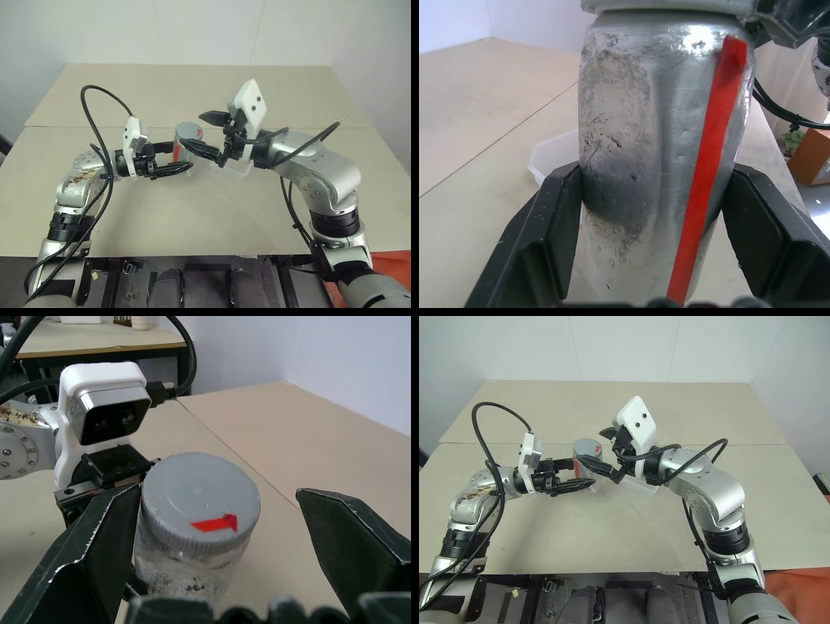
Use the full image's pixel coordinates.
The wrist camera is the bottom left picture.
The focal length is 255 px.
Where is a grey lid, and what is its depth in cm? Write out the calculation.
Location: (199, 498)
Edge pixels: (142, 503), (259, 503)
Apparent size = 259 − 142 = 117 px
Physical size ≈ 4.3 cm
Depth = focal length × physical size ÷ apparent size = 255 × 4.3 ÷ 117 = 9.4 cm
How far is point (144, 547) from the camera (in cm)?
9.6
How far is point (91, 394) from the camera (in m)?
0.134
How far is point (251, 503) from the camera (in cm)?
9.5
